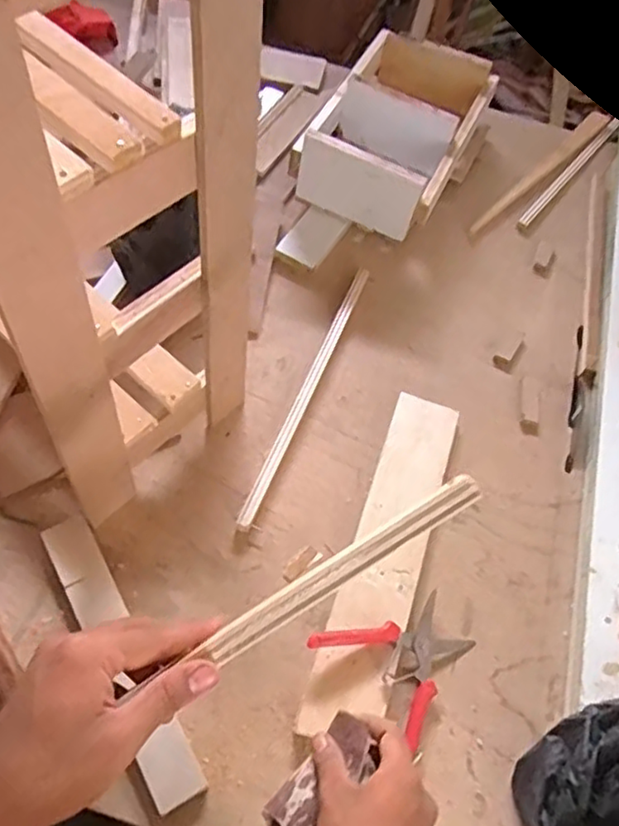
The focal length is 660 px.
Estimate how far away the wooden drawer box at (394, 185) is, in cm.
103.6
